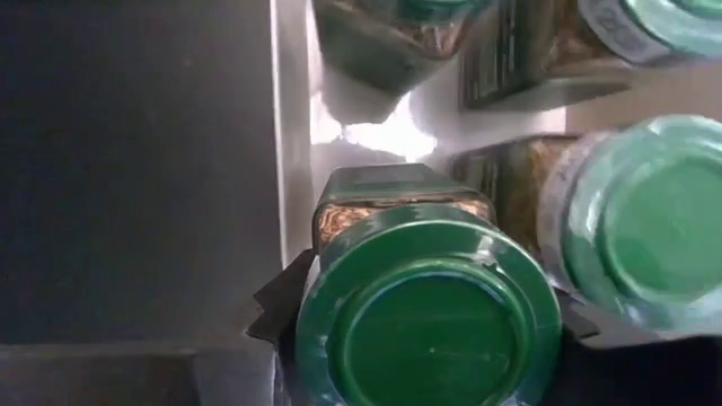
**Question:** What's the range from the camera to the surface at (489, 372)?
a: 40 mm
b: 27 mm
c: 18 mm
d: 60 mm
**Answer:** d

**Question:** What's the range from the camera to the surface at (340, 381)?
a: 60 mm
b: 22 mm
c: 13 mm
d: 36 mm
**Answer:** a

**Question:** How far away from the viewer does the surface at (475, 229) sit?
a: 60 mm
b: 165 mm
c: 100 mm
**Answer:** a

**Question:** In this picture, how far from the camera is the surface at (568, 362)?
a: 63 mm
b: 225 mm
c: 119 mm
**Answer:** a

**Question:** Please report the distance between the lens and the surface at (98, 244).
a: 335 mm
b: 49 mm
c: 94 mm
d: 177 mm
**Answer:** d

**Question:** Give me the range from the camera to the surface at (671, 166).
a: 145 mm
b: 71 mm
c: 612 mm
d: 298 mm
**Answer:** b

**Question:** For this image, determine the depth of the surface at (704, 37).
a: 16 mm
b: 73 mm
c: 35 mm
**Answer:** b

